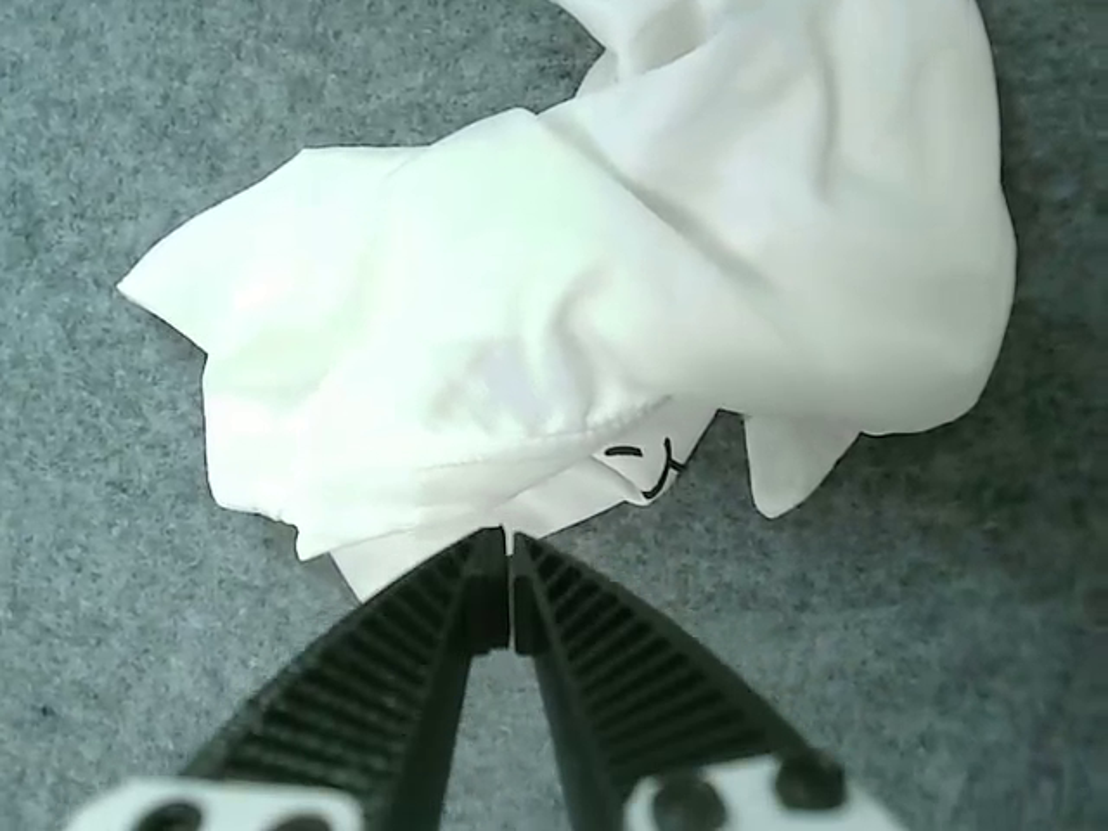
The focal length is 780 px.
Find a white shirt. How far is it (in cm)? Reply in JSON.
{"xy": [572, 295], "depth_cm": 17.5}
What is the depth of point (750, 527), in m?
0.217
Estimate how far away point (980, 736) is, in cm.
20.3
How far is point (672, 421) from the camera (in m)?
0.204
